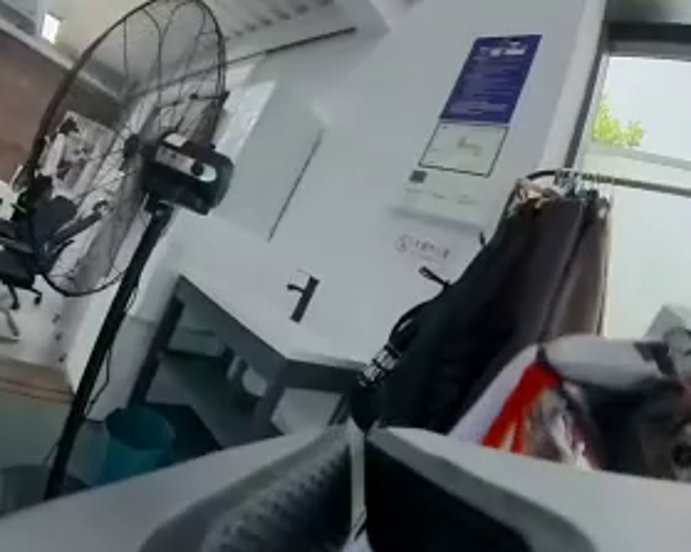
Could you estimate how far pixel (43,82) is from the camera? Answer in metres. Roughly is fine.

4.05

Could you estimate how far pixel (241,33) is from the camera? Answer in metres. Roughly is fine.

2.82

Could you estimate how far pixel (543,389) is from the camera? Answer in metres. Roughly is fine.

0.21

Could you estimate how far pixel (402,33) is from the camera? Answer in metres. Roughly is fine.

1.72

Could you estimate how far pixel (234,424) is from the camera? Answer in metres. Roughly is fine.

1.11

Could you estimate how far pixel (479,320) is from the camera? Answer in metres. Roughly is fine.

0.70

